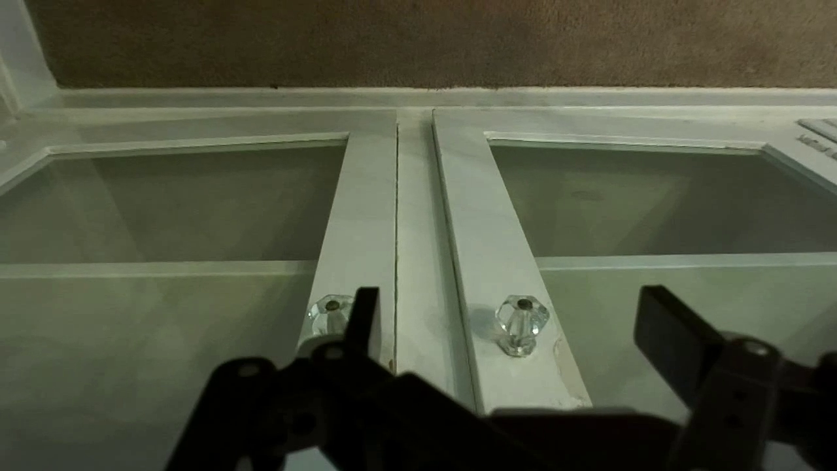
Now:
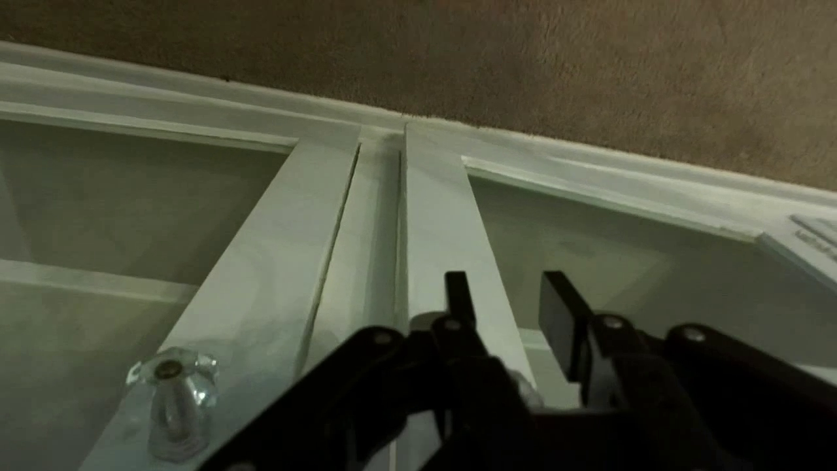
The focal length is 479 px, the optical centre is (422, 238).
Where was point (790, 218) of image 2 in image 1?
[796, 123]
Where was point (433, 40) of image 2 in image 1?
[446, 20]
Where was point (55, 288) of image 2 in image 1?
[210, 277]
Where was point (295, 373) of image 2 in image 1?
[394, 306]
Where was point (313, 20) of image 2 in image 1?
[339, 22]
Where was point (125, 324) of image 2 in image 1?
[261, 295]
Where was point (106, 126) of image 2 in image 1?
[198, 148]
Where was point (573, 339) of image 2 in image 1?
on the gripper
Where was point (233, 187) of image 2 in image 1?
[300, 179]
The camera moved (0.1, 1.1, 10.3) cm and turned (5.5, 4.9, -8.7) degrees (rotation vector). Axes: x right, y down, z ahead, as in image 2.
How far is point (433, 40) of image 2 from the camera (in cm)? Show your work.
Same point in image 1: (446, 20)
Lens distortion: small
With the camera's turn undone = (446, 20) rotated by (-5.5, -4.9, 8.7) degrees = (433, 77)
Parallax in y = 77 - 40 = 37 px
Pixels from centre = 77 - 238 = -161 px
Depth = (focal length · move down - pixels from centre · move ahead) / parallax = (479 · 1.1 - (-161) · 10.3) / 37 = (526.9 - (-1658.3)) / 37 = 2185.2 / 37 = 59.1 cm
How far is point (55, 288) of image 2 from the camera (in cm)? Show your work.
Same point in image 1: (210, 277)
Lens distortion: small
With the camera's turn undone = (210, 277) rotated by (-5.5, -4.9, 8.7) degrees = (149, 289)
Parallax in x = 149 - 55 = 94 px
Pixels from centre = 149 - 422 = -273 px
Depth = (focal length · move right - pixels from centre · move ahead) / parallax = (479 · 0.1 - (-273) · 10.3) / 94 = (47.9 - (-2811.9)) / 94 = 2859.8 / 94 = 30.4 cm
